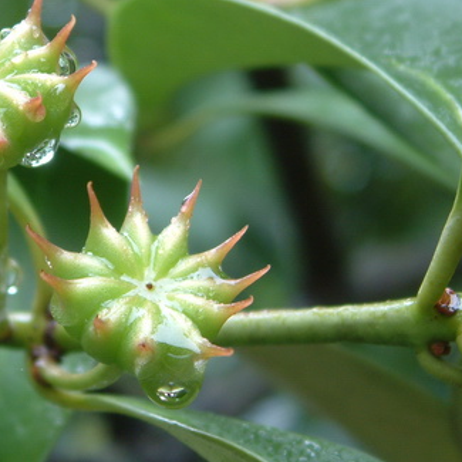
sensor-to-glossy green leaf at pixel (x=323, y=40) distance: 0.112 metres.
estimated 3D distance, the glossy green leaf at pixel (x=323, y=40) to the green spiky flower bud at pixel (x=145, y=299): 0.029 metres.
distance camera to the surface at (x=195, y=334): 0.093 metres.
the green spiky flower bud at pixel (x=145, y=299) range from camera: 0.095 metres.
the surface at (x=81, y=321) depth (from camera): 0.095 metres.
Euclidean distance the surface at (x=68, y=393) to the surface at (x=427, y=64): 0.037 metres.
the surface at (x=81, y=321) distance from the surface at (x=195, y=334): 0.007 metres.
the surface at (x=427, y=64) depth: 0.113 metres.
